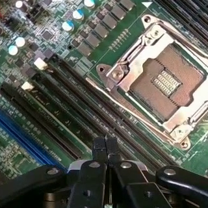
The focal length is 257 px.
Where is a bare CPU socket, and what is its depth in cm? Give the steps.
Position in the image: (169, 79)
Edge pixels: (125, 52), (207, 112)
Size in pixels = √((207 − 125)² + (112 − 52)²) = 102 px
Real size ≈ 8.2 cm
Distance from the camera = focal length × real size ÷ size in pixels = 257 × 8.2 ÷ 102 = 20.7 cm
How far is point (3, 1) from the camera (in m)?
0.212
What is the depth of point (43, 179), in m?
0.097
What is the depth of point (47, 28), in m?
0.216
